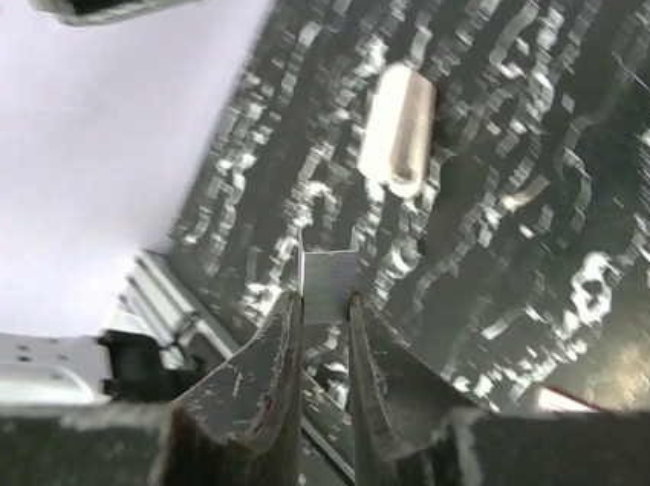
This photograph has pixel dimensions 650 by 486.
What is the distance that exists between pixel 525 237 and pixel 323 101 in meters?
0.290

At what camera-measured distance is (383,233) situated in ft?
1.691

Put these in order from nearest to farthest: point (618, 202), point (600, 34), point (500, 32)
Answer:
point (618, 202)
point (600, 34)
point (500, 32)

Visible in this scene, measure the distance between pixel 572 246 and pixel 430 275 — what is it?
0.115 metres

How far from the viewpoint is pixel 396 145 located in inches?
18.51

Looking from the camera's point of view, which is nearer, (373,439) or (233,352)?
(373,439)

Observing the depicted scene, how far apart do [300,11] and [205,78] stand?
165 millimetres

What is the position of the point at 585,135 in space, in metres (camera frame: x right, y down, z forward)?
(0.177, -0.073, 0.402)

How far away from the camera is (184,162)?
0.819 meters

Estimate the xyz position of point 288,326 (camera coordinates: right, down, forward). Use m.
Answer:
(-0.007, 0.016, 0.118)

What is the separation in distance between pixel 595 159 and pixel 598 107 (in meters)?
0.037

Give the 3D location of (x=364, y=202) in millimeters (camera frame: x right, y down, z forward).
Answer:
(36, -37, 542)

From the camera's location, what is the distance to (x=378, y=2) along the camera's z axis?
1.964 ft

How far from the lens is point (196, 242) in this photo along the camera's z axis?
2.435ft

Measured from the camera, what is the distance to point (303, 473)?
512 mm

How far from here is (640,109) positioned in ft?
1.242

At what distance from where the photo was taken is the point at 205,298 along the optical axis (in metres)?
0.693

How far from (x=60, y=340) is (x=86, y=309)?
1.212ft

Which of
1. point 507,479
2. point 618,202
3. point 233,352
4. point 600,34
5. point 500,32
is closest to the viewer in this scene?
point 507,479

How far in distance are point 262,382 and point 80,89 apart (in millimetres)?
715

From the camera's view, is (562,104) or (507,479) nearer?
(507,479)

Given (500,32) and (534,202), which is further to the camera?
(500,32)

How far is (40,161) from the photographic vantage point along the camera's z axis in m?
0.724
